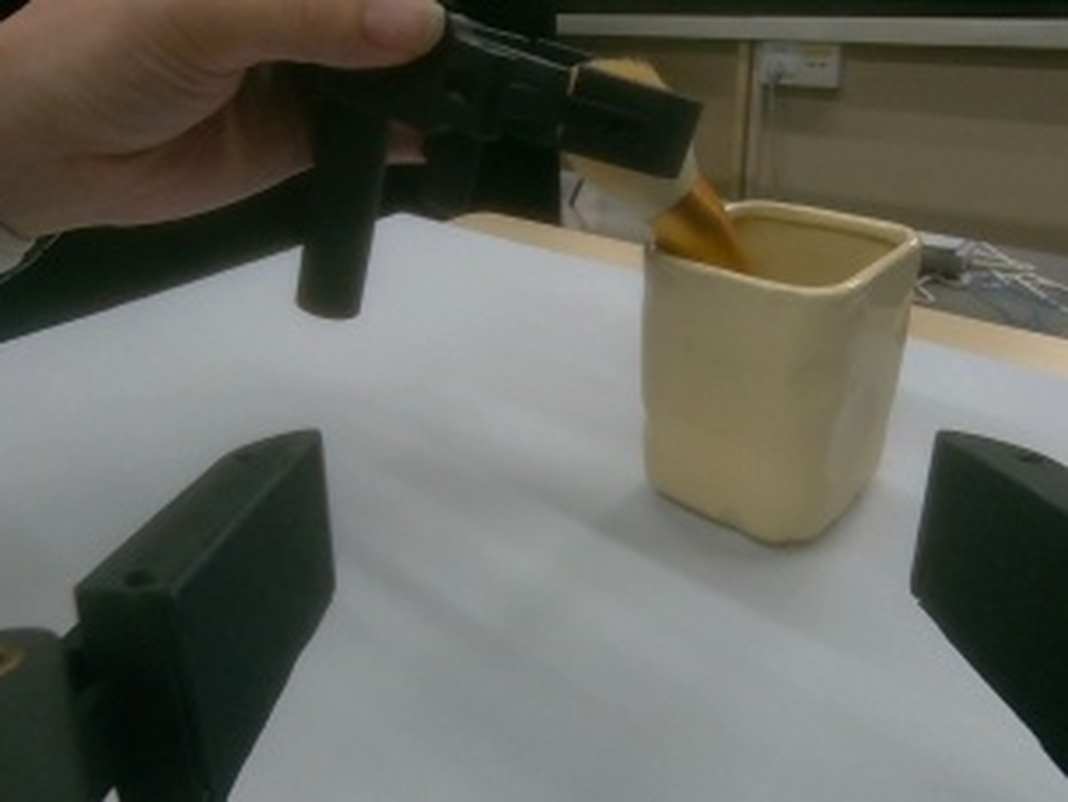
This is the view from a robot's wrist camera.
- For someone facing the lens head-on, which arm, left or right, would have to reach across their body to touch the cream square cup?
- Right.
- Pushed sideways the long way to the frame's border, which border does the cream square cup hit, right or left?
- Left.
